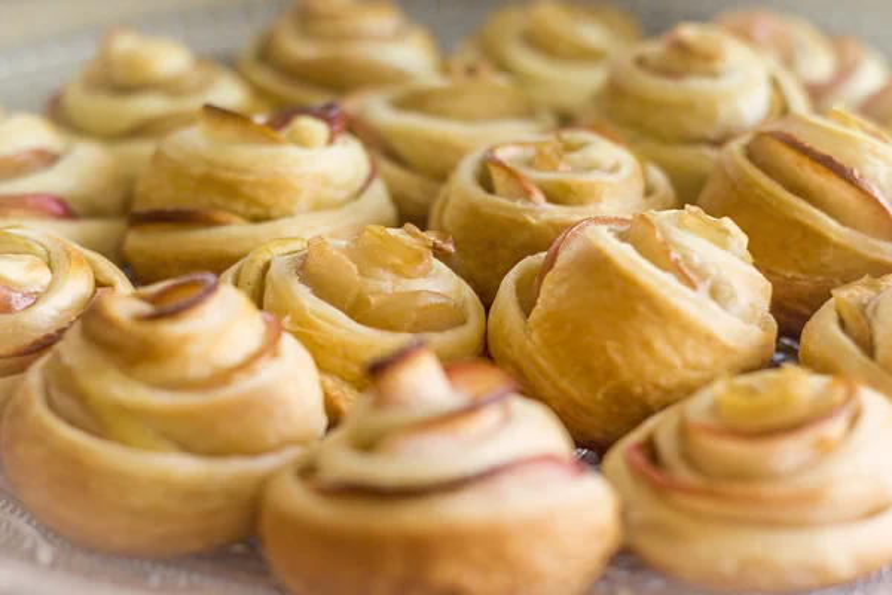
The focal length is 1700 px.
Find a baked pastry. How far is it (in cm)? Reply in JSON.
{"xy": [631, 317], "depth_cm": 35.5}
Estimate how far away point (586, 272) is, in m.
0.359
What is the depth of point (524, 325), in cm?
37.1
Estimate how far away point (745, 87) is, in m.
0.459
